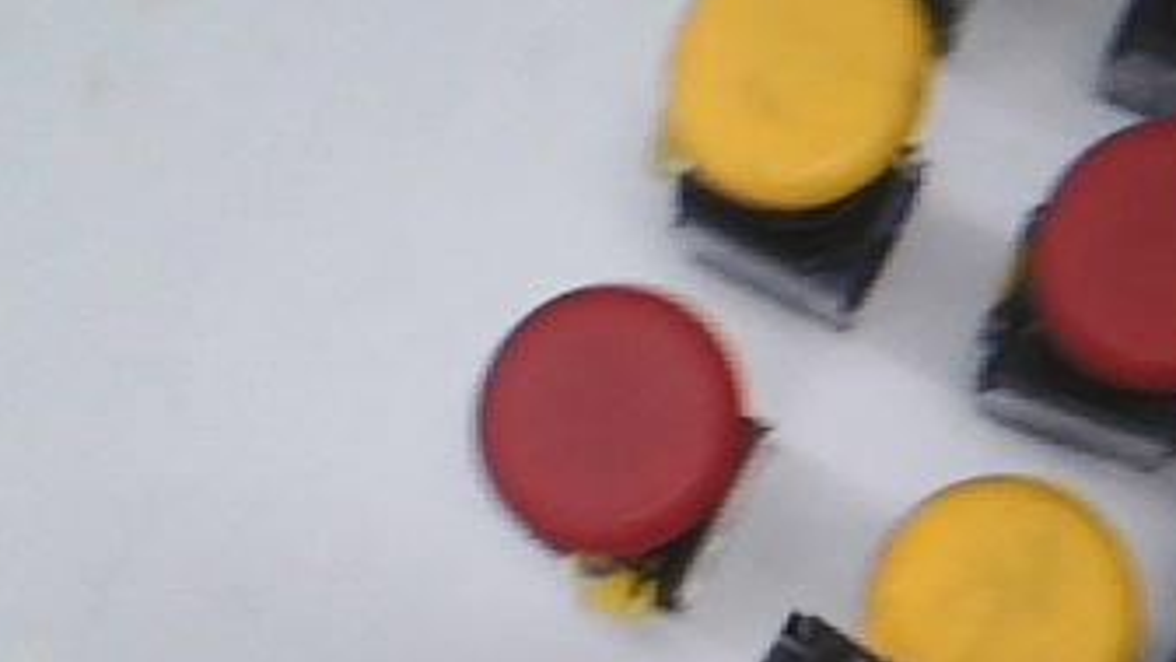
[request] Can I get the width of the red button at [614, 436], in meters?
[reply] Width-wise, the red button at [614, 436] comes in at 0.036 m.
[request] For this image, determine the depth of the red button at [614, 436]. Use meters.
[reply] The camera is separated from the red button at [614, 436] by 0.239 m.
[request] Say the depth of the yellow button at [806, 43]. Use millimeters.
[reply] The distance from the camera to the yellow button at [806, 43] is 244 mm.
